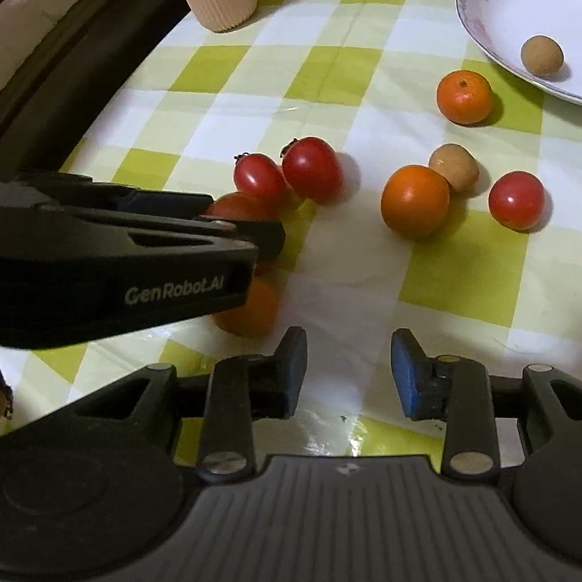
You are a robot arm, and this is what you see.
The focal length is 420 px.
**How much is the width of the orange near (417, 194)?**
approximately 3.3 cm

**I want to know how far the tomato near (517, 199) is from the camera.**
approximately 18.8 cm

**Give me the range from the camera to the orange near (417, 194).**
approximately 19.3 cm

